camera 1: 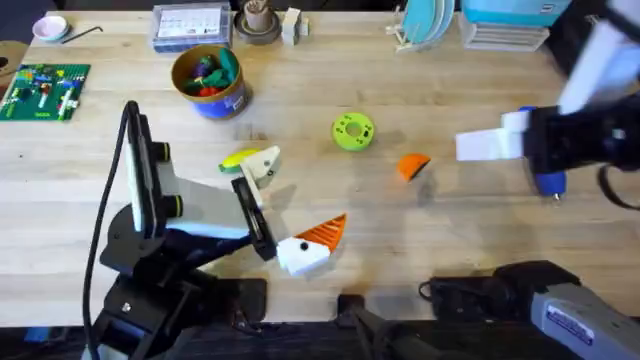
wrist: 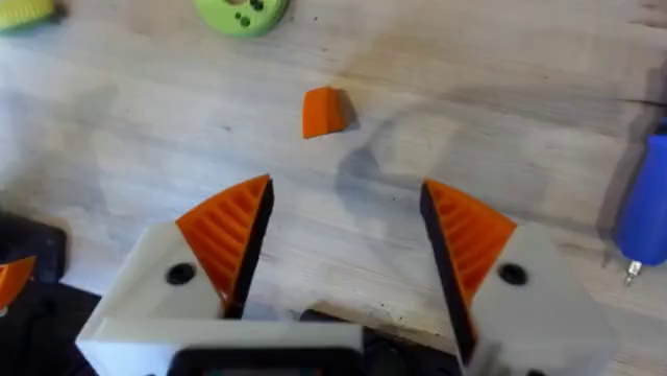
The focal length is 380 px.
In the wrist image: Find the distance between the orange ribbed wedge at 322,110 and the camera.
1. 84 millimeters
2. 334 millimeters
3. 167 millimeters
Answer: 2
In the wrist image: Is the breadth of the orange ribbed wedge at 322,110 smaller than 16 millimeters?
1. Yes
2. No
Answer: 2
